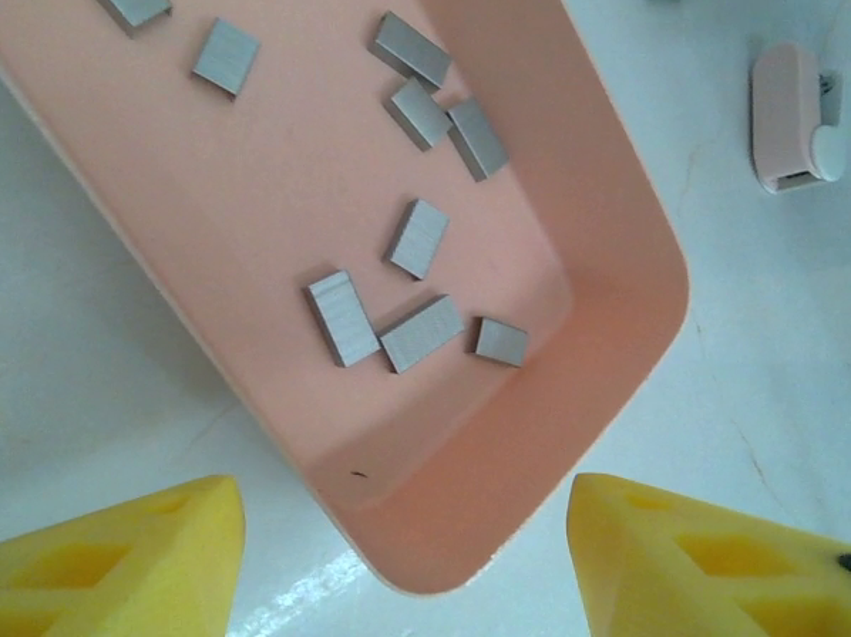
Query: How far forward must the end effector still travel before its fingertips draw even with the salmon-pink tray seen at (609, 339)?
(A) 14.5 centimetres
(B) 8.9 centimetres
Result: (B) 8.9 centimetres
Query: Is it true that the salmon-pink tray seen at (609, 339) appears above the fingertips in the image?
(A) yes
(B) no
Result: (A) yes
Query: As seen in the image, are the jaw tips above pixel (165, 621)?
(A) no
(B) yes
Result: (B) yes
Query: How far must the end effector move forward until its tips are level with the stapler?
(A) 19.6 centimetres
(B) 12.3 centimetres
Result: (A) 19.6 centimetres
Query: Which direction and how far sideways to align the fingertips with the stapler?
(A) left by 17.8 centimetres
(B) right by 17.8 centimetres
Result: (B) right by 17.8 centimetres
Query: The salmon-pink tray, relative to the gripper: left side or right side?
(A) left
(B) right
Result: (B) right
